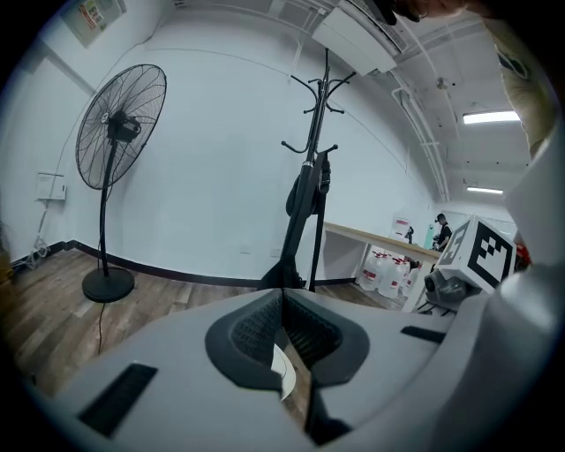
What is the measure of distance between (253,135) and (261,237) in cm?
89.1

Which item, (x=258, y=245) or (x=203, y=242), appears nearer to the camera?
(x=203, y=242)

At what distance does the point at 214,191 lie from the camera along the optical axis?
0.980 m

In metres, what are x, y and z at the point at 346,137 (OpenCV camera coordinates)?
(0.779, -1.049, 1.371)

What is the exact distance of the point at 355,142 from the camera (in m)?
1.434

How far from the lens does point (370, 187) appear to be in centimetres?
163.9

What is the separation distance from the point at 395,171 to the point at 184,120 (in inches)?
119.37

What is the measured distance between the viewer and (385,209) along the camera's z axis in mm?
1862

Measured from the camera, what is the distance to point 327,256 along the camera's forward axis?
151.4 centimetres

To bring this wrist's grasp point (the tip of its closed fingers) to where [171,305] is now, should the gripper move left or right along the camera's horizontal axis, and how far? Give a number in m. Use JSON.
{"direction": "left", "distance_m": 0.775}

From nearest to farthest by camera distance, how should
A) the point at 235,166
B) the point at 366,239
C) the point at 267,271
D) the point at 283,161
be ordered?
the point at 366,239, the point at 235,166, the point at 283,161, the point at 267,271

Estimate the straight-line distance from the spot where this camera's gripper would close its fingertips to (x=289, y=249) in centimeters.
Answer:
39.8

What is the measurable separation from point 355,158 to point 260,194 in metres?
1.287

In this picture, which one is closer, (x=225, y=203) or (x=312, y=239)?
(x=225, y=203)

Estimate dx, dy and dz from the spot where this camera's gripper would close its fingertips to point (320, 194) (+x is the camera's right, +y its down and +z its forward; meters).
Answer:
(0.162, -0.183, 0.473)

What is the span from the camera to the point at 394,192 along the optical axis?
1.926 meters

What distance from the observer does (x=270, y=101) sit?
39.11 inches

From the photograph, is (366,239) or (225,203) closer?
(366,239)

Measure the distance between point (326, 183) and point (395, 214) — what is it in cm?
236.5

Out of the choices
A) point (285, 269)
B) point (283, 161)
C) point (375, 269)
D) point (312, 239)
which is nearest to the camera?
point (285, 269)

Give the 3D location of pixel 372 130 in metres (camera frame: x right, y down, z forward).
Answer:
(1.337, -1.392, 1.533)

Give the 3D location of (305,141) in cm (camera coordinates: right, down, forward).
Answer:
(23.2, -80.6, 118.9)

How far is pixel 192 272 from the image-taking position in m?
0.997

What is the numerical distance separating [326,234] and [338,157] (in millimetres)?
887

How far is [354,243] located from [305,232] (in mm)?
805

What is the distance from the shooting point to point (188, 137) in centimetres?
82.1

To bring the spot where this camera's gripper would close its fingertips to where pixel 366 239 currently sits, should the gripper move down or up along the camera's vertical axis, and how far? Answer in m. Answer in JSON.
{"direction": "down", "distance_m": 0.066}
